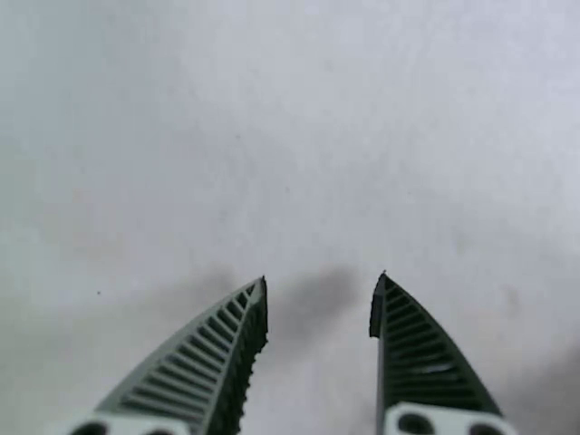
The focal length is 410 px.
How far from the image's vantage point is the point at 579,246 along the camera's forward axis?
143 mm

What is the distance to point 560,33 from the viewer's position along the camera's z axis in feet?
0.468

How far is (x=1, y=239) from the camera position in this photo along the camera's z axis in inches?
5.12

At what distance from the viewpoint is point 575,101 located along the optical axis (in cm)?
14.3

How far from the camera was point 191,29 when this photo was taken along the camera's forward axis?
0.438ft

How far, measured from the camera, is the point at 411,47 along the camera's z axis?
139mm
